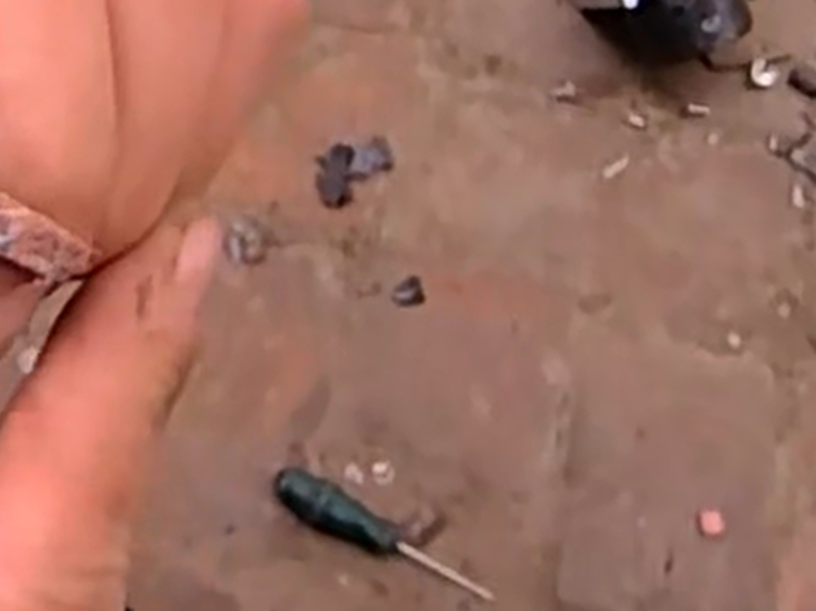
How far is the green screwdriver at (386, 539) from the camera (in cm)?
73.5
